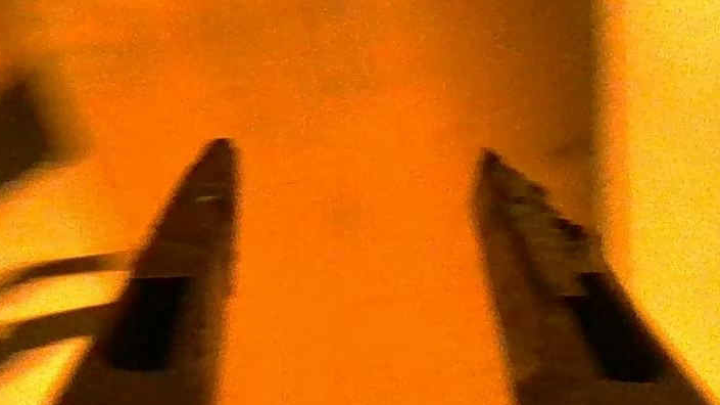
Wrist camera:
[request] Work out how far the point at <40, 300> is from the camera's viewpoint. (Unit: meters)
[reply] 0.62 m from the camera.
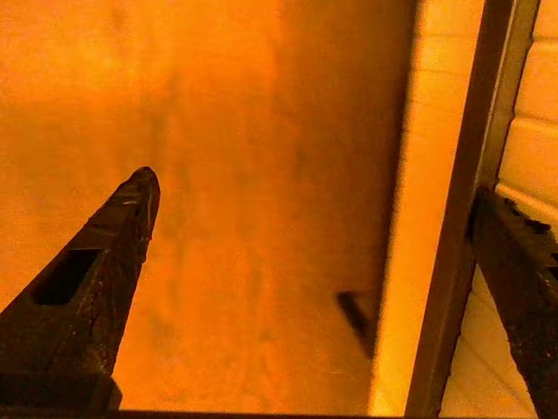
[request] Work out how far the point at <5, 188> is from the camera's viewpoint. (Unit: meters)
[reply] 0.36 m from the camera.
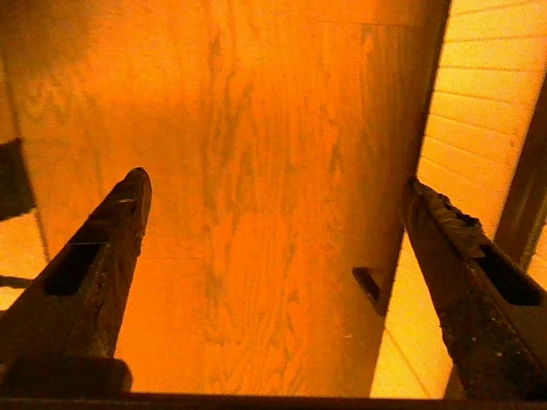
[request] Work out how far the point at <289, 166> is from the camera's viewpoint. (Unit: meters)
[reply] 0.49 m from the camera.
